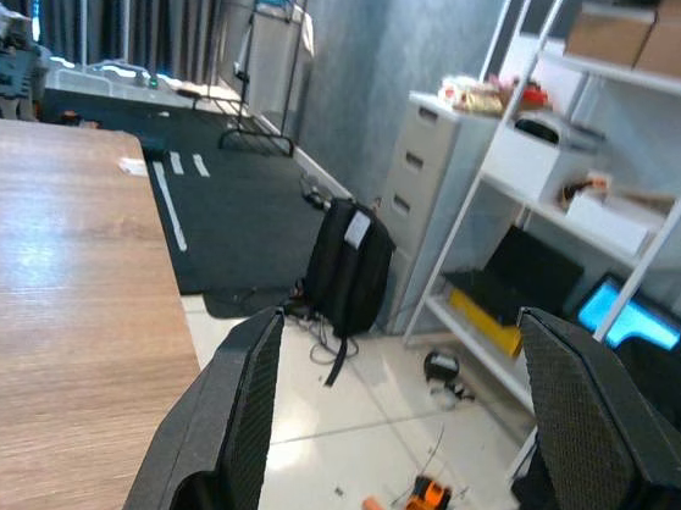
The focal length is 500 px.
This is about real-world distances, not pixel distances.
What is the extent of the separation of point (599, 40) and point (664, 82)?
195 millimetres

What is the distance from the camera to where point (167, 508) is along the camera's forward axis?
2.46 inches

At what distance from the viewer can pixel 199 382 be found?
0.081m

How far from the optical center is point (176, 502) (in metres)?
0.064

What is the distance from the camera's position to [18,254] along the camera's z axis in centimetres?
37.0

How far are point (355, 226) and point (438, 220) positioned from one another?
0.751 ft

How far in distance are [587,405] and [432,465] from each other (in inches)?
44.75

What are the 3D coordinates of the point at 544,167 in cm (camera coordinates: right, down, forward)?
(45.7, -19.5, 109.5)

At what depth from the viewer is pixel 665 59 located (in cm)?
94.4

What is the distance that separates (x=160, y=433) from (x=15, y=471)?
0.656 ft

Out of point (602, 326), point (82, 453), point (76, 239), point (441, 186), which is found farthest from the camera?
point (441, 186)

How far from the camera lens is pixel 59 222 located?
42.3 cm

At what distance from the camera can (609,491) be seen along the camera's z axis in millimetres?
69

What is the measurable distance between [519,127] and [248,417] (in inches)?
48.37

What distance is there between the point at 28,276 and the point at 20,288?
1.7cm

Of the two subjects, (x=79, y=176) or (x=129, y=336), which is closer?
(x=129, y=336)

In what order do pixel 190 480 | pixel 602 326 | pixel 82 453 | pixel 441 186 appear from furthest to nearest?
pixel 441 186 → pixel 602 326 → pixel 82 453 → pixel 190 480

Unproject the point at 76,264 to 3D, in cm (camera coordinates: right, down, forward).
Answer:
(-20.1, 0.7, 37.7)

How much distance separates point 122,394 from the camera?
0.273 meters

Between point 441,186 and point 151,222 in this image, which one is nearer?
point 151,222

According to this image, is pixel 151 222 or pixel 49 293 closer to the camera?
pixel 49 293

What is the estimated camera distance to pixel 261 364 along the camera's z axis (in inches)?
3.49

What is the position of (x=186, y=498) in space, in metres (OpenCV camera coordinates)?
(-0.021, 0.032, 0.065)
